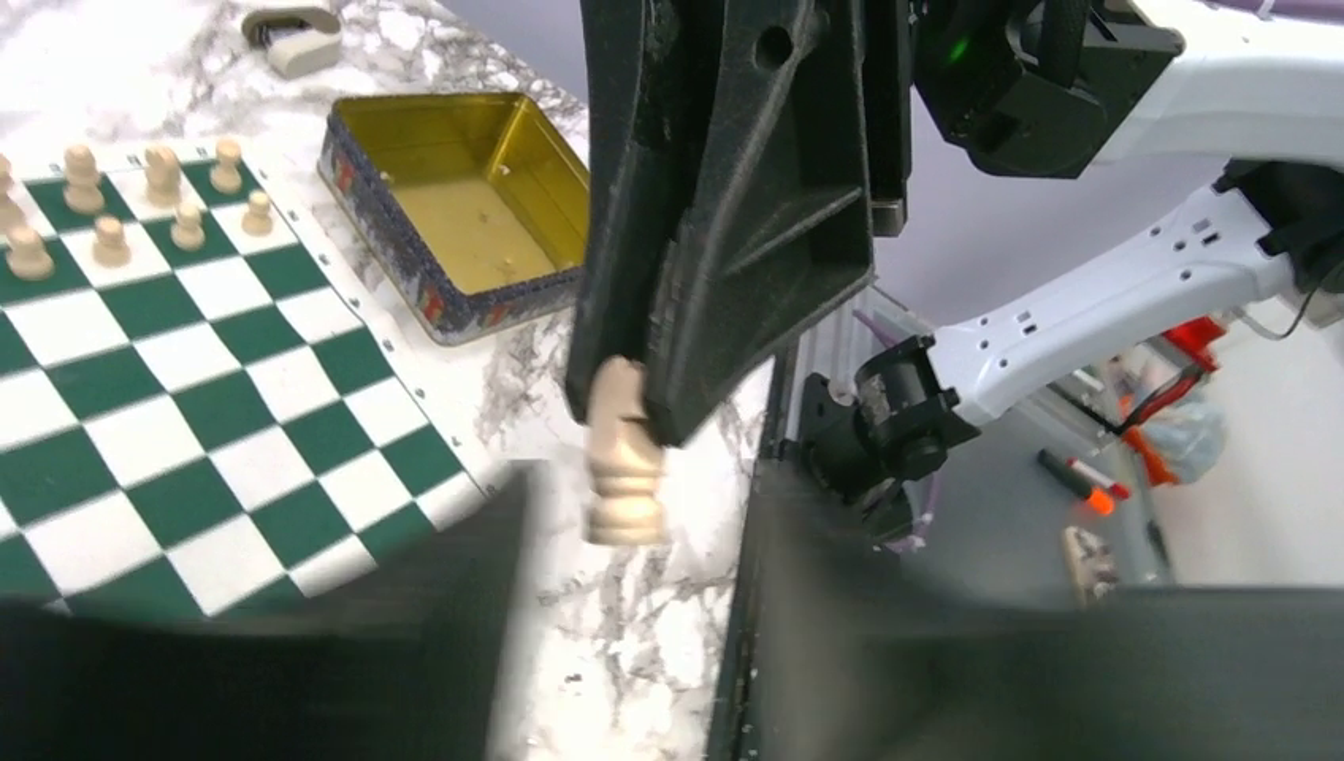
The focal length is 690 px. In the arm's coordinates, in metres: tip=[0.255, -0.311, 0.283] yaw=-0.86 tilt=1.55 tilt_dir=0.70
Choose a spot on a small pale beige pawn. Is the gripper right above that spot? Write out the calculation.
Small pale beige pawn: at (628, 455)
Where the gripper would land: (645, 475)
Gap right in the picture ≈ -0.009 m
Gap up in the picture ≈ -0.003 m
Picture right, in the arm's axes = (cos(yaw), sin(yaw)) = (cos(-0.86), sin(-0.86)) = (0.652, -0.758)
Picture up, in the arm's axes = (-sin(yaw), cos(yaw)) = (0.758, 0.652)
Move = gap right × picture right + gap up × picture up = -0.009 × (0.652, -0.758) + (-0.003) × (0.758, 0.652) = (-0.008, 0.005) m
Target = tip + move = (0.255, -0.311) + (-0.008, 0.005) = (0.247, -0.306) m
Distance to move = √((-0.008)² + 0.005²) = 0.009 m
Lined up (within 0.02 m)? 0.009 < 0.02, so yes
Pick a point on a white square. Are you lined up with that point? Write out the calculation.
White square: at (225, 563)
Where the gripper would land: (645, 475)
Gap right in the picture ≈ -0.091 m
Gap up in the picture ≈ 0.061 m (measured parallel to the ground, though from here the point appears below the landing spot)
Picture right, in the arm's axes = (cos(yaw), sin(yaw)) = (cos(-0.86), sin(-0.86)) = (0.652, -0.758)
Picture up, in the arm's axes = (-sin(yaw), cos(yaw)) = (0.758, 0.652)
Move = gap right × picture right + gap up × picture up = -0.091 × (0.652, -0.758) + 0.061 × (0.758, 0.652) = (-0.013, 0.109) m
Target = tip + move = (0.255, -0.311) + (-0.013, 0.109) = (0.242, -0.202) m
Distance to move = √((-0.013)² + 0.109²) = 0.110 m
Lined up (within 0.02 m)? 0.110 ≥ 0.02, so no
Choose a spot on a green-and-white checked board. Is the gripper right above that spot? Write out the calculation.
Green-and-white checked board: at (230, 460)
Where the gripper would land: (645, 475)
Gap right in the picture ≈ -0.108 m
Gap up in the picture ≈ 0.113 m
Picture right, in the arm's axes = (cos(yaw), sin(yaw)) = (cos(-0.86), sin(-0.86)) = (0.652, -0.758)
Picture up, in the arm's axes = (-sin(yaw), cos(yaw)) = (0.758, 0.652)
Move = gap right × picture right + gap up × picture up = -0.108 × (0.652, -0.758) + 0.113 × (0.758, 0.652) = (0.015, 0.156) m
Target = tip + move = (0.255, -0.311) + (0.015, 0.156) = (0.270, -0.155) m
Distance to move = √(0.015² + 0.156²) = 0.157 m
Lined up (within 0.02 m)? 0.157 ≥ 0.02, so no
